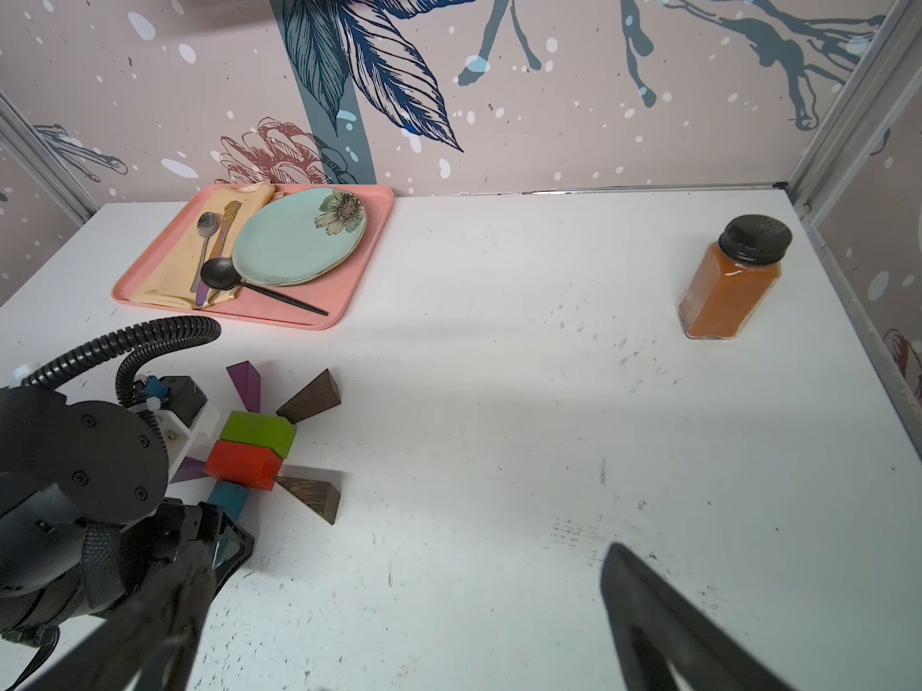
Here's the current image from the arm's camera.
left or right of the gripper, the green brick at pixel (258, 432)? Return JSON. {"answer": "left"}
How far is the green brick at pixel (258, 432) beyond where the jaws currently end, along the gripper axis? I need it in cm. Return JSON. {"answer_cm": 23.2}
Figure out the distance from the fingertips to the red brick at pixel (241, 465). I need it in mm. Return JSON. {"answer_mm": 305}
